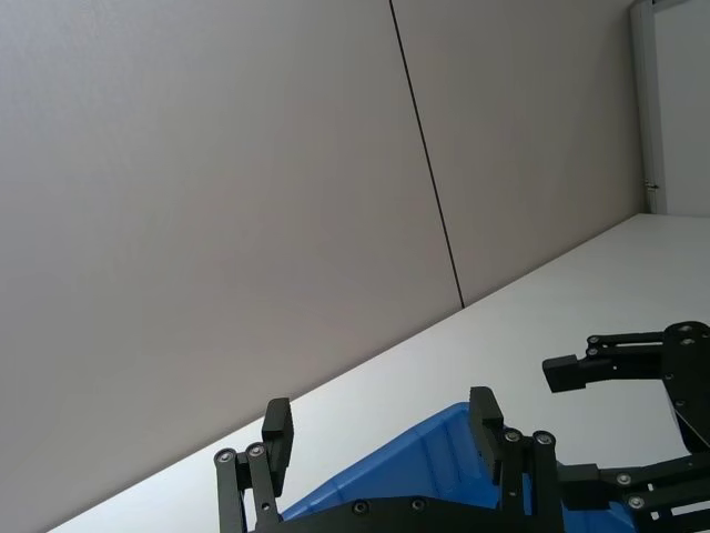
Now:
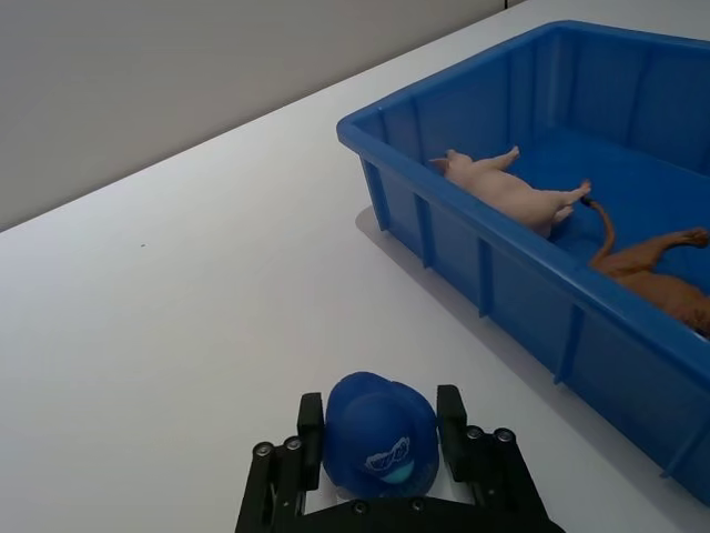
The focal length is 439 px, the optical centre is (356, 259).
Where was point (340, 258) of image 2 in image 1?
out of view
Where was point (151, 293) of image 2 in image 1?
out of view
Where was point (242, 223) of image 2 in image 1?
out of view
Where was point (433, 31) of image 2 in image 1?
[402, 332]
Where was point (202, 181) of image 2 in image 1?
[185, 515]
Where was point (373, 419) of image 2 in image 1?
out of view
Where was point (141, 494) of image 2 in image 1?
out of view
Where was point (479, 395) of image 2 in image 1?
out of view
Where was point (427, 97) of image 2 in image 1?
[352, 489]
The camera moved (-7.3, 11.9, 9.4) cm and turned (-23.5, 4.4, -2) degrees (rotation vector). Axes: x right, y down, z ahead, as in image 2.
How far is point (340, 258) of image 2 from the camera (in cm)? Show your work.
In image 1: out of view, so can't triangulate
Depth by eye: about 25.8 cm
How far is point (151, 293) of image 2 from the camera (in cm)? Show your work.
In image 1: out of view, so can't triangulate
Depth by eye: about 26.6 cm
